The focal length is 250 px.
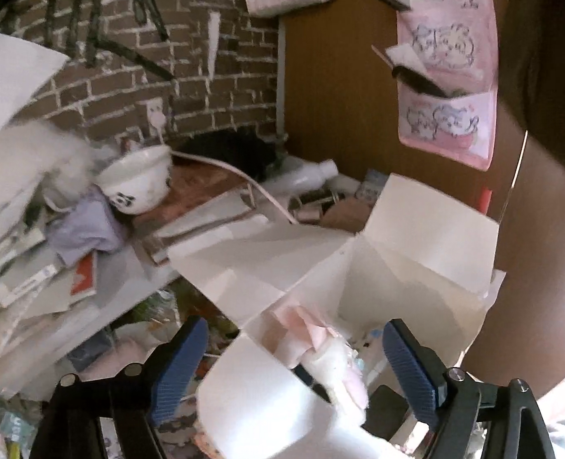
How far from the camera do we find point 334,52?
46.7 centimetres

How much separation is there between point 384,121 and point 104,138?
589mm

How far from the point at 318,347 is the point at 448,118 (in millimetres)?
377

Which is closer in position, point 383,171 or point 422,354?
point 422,354

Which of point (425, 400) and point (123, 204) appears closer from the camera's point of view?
point (425, 400)

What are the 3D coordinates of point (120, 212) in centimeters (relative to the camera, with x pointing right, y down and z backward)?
(-22.1, -2.7, -29.4)

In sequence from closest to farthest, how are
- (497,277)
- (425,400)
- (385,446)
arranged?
(425,400) < (385,446) < (497,277)

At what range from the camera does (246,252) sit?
0.24m

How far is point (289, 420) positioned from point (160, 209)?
0.925ft

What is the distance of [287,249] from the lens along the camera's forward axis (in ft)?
0.77

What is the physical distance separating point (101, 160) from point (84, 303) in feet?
0.83

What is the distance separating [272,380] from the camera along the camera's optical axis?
134mm

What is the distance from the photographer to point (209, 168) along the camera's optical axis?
1.228 ft

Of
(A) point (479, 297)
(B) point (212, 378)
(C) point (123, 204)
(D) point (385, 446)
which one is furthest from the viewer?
(C) point (123, 204)

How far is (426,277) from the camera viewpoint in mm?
209

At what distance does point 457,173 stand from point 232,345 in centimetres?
45.7

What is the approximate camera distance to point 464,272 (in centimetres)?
18.6

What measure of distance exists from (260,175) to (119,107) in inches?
14.39

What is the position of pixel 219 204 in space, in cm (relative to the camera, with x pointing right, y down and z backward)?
(-8.1, -3.3, -31.9)

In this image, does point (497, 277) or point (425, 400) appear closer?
point (425, 400)

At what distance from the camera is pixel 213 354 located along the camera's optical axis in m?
0.28

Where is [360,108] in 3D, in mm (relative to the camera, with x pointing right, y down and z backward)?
(164, -263, -485)

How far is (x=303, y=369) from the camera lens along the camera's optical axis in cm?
15.2
